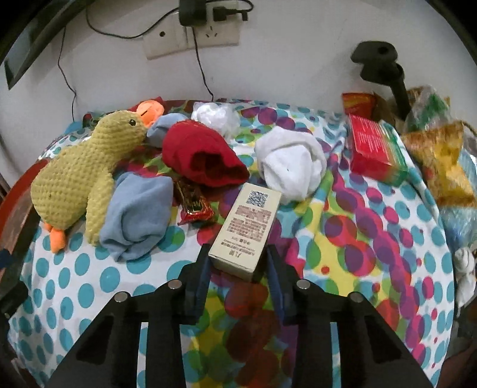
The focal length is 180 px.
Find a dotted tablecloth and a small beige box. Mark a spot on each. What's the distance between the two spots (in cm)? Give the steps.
Dotted tablecloth: pixel (342, 262), depth ≈ 11.9 cm
Small beige box: pixel (246, 231), depth ≈ 11.1 cm
Difference across the image ≈ 8.1 cm
Depth difference = 11.9 − 11.1 = 0.8 cm
Distance = √(difference across the image² + depth difference²) = √(8.1² + 0.8²) = 8.1 cm
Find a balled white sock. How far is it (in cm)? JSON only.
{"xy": [290, 161], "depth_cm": 13.7}
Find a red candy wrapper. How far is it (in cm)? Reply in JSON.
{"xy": [195, 201], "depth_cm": 14.2}
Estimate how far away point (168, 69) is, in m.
0.255
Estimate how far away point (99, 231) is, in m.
0.130
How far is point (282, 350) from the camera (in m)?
0.086
